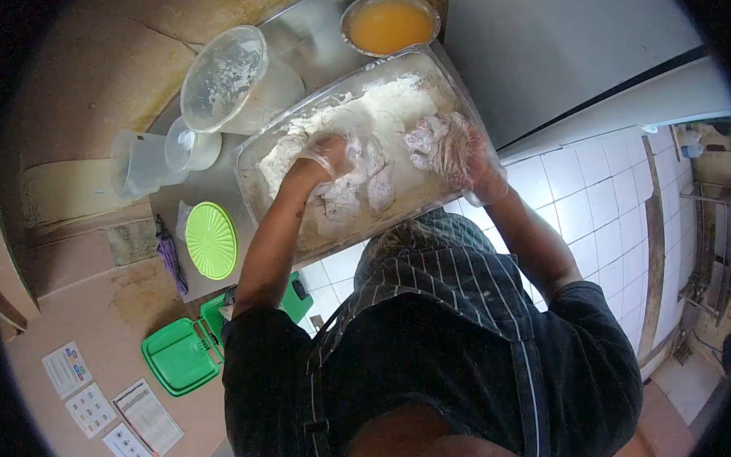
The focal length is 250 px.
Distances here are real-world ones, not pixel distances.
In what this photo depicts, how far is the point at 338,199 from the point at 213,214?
0.452 metres

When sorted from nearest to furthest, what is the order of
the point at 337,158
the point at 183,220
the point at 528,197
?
1. the point at 337,158
2. the point at 183,220
3. the point at 528,197

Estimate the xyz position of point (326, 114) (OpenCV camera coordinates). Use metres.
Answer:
(-0.092, -0.266, 0.537)

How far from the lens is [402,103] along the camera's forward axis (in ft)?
1.757

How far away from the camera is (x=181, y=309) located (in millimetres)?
1278

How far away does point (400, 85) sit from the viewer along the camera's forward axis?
521mm

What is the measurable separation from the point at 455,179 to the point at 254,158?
0.484 metres

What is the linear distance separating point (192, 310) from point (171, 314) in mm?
196

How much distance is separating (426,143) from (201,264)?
2.631 ft

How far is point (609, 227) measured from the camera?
3.834 ft

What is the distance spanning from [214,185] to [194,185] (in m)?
0.091

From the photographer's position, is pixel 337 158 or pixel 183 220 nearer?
pixel 337 158

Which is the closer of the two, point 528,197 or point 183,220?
point 183,220

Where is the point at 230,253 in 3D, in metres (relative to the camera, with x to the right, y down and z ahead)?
(-0.417, 0.073, 0.692)

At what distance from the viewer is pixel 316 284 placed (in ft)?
5.067

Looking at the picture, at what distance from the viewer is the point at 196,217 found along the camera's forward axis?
0.707m

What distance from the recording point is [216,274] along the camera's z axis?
72.3 centimetres

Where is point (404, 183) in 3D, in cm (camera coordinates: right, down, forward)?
(8.6, -10.0, 55.0)

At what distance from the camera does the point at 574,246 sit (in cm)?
128.4

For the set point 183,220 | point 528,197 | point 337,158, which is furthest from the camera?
point 528,197

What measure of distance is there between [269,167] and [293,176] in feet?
0.957

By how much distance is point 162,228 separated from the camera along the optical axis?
0.769 meters
